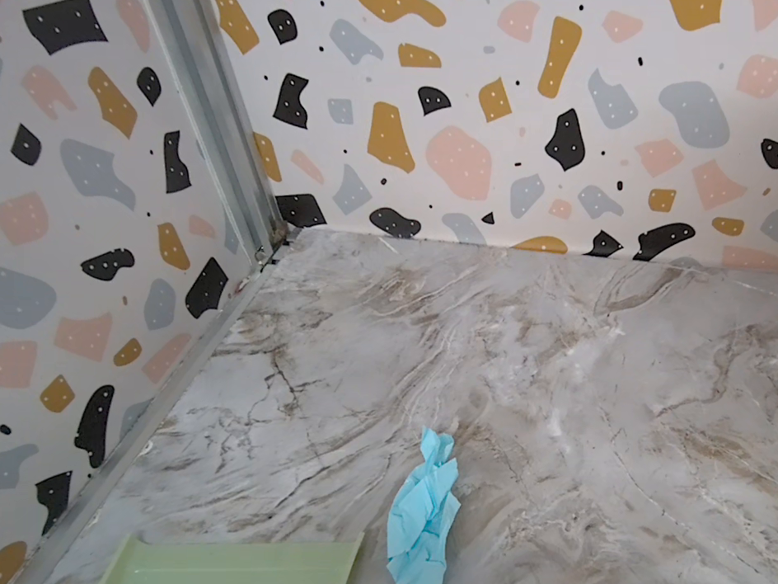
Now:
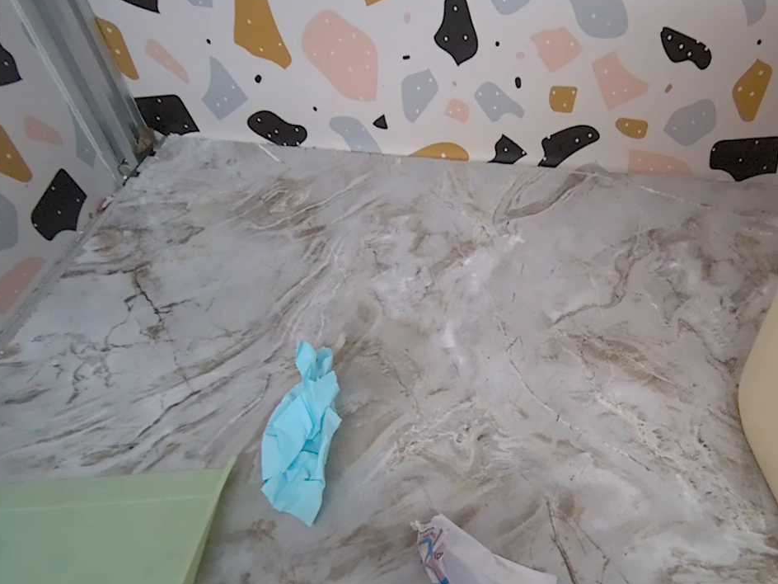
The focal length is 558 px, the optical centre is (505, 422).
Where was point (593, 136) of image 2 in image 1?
[689, 233]
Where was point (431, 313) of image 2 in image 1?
[537, 401]
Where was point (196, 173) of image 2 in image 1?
[325, 263]
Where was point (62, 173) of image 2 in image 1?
[212, 261]
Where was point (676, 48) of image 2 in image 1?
[775, 156]
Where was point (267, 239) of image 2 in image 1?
[387, 325]
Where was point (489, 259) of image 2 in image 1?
[592, 350]
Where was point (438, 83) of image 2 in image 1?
[545, 186]
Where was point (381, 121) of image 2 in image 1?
[489, 217]
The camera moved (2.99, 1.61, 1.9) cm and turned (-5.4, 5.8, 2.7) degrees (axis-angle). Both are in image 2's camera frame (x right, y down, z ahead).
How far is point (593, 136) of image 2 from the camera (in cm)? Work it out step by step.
Match in image 1: (689, 233)
Lens distortion: small, but non-square pixels can throw off triangulation
Estimated depth ≈ 46.3 cm
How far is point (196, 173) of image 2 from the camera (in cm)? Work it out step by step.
Match in image 1: (325, 263)
Lens distortion: small, but non-square pixels can throw off triangulation
Estimated depth ≈ 43.0 cm
